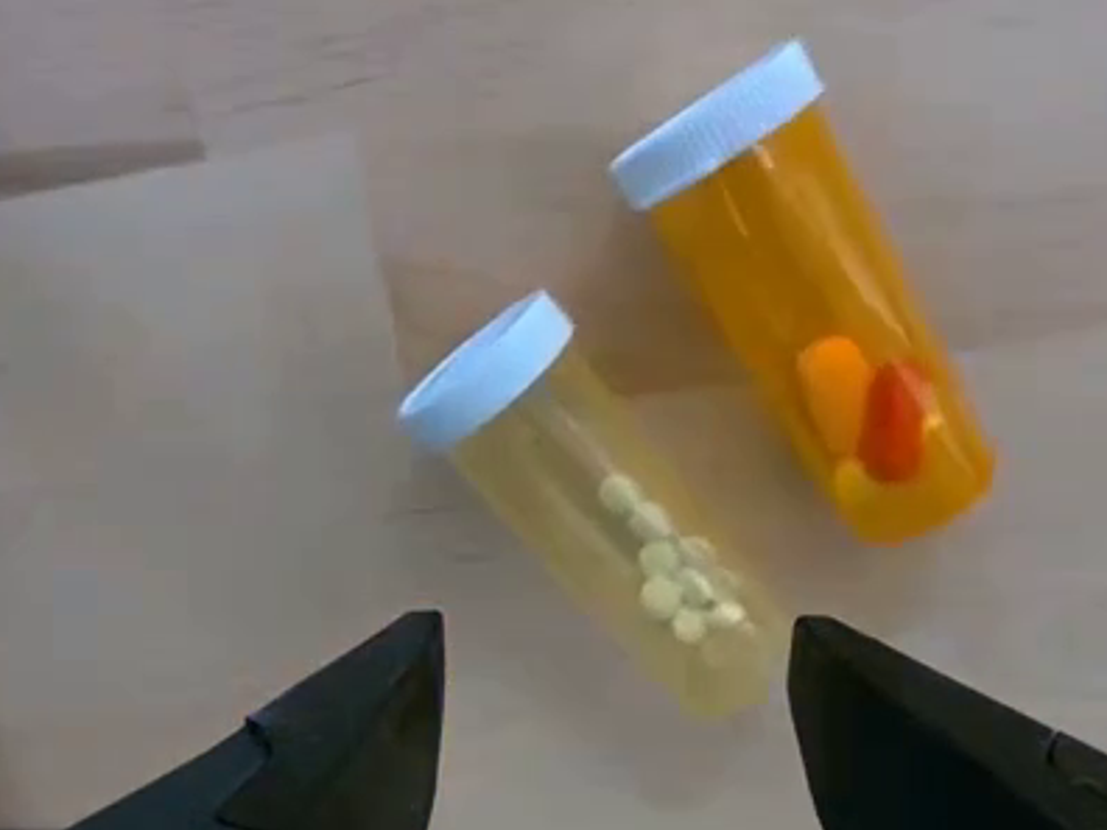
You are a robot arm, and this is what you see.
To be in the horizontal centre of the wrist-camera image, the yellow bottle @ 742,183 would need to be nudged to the left.
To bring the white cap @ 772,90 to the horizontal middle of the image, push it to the left.
